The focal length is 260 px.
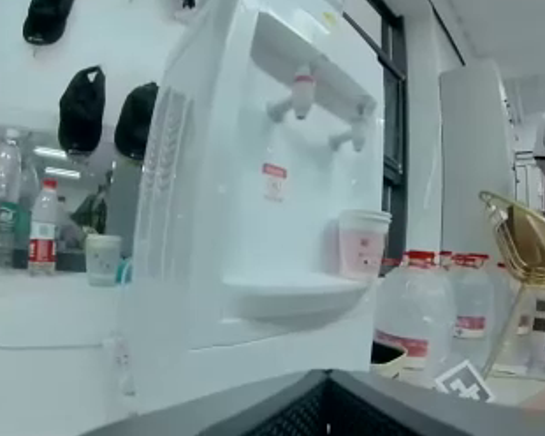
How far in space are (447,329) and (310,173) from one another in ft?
2.322

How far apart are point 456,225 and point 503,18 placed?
2379 millimetres

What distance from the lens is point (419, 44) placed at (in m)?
1.728

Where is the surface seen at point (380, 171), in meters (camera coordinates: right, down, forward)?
(0.173, -0.079, 0.405)

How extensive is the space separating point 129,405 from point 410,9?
290.9 centimetres

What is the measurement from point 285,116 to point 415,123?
1759 millimetres

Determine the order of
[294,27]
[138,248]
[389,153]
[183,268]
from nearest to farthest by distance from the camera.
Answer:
1. [183,268]
2. [294,27]
3. [138,248]
4. [389,153]

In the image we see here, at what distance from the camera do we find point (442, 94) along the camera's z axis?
153.5 cm

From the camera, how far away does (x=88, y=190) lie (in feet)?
2.433

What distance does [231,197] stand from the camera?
0.271m

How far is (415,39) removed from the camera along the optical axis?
5.772 feet

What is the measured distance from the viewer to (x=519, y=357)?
0.753 metres

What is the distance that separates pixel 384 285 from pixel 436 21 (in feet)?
7.852

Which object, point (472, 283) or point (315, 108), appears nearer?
point (315, 108)

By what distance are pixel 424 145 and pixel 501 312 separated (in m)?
1.186

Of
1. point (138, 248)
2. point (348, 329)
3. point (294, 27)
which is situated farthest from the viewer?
point (138, 248)

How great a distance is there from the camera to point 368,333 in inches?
14.29

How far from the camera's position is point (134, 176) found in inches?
32.29

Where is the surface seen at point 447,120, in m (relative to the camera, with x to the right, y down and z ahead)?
(1.137, -0.685, 1.486)

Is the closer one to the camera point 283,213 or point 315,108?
point 283,213

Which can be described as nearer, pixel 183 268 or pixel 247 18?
pixel 183 268

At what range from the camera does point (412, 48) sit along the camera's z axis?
177.7 cm

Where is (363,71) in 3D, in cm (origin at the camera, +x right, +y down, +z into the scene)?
(13.2, -23.2, 37.0)
